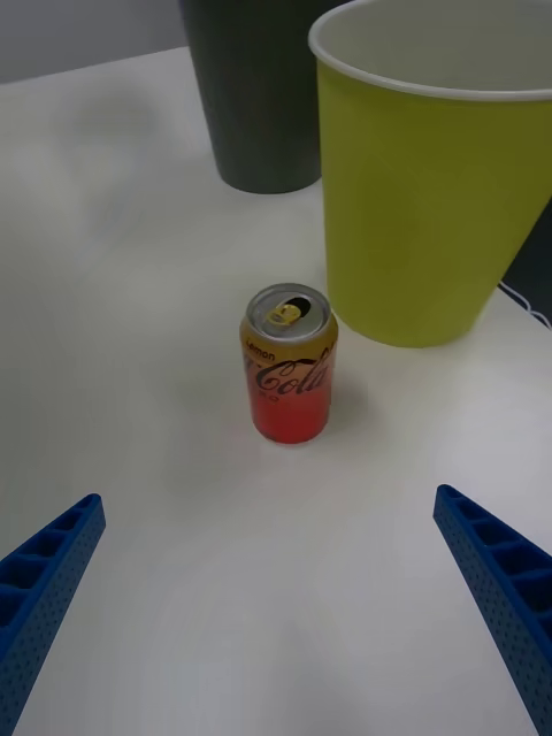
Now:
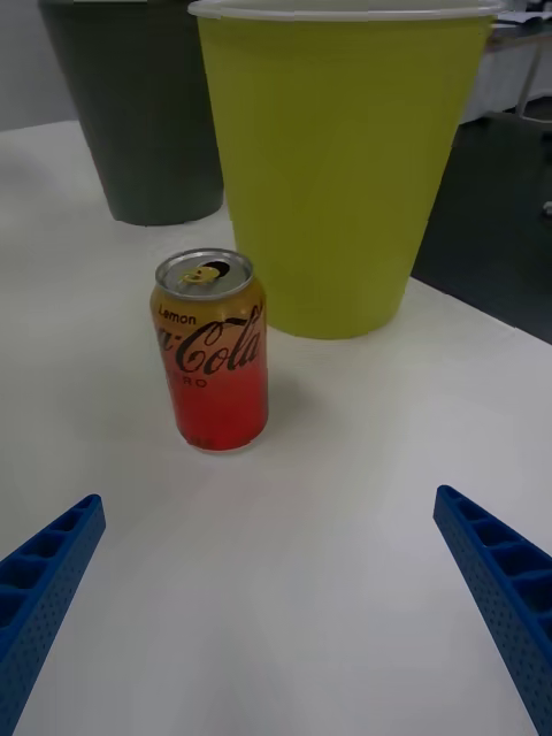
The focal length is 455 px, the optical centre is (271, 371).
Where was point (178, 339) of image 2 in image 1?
[259, 367]
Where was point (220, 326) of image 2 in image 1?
[293, 364]
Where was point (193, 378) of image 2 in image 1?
[268, 394]
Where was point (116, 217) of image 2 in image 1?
[222, 177]
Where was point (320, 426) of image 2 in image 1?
[372, 434]
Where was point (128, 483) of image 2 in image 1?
[206, 457]
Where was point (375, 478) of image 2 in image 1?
[409, 493]
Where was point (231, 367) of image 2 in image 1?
[300, 391]
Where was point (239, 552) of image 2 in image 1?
[285, 533]
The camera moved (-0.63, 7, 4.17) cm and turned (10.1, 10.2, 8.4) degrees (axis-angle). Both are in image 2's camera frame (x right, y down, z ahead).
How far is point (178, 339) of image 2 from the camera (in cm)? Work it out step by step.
In image 1: (259, 367)
Lens distortion: small
Corrected for the turn = (259, 367) rotated by (-10.1, -10.2, -8.4) degrees = (182, 457)
Disparity in y = 457 − 339 = 118 px
Pixels from centre = 457 − 371 = 86 px
Depth = (focal length × move down − pixels from centre × move ahead) ÷ disparity = (455 × 7 − 86 × 4.17) ÷ 118 = (3185 − 358.62) ÷ 118 = 2826.38 ÷ 118 = 24.0 cm
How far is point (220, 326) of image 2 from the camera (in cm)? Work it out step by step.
In image 1: (293, 364)
Lens distortion: small
Corrected for the turn = (293, 364) rotated by (-10.1, -10.2, -8.4) degrees = (216, 448)
Disparity in y = 448 − 326 = 122 px
Pixels from centre = 448 − 371 = 77 px
Depth = (focal length × move down − pixels from centre × move ahead) ÷ disparity = (455 × 7 − 77 × 4.17) ÷ 122 = (3185 − 321.09) ÷ 122 = 2863.91 ÷ 122 = 23.5 cm
